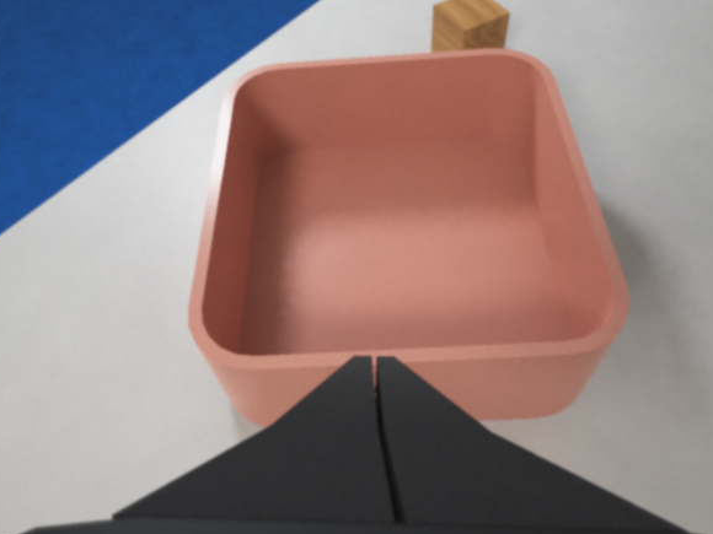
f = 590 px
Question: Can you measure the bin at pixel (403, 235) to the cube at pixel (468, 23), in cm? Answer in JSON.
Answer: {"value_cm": 20.5}

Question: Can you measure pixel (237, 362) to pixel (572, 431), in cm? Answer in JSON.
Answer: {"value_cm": 19.6}

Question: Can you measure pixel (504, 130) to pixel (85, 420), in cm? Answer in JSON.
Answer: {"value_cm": 36.4}

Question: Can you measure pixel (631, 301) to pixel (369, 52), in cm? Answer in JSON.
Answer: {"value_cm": 33.4}

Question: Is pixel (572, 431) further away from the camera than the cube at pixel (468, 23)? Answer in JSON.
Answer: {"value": false}

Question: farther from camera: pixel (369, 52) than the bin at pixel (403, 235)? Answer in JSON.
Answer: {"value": true}

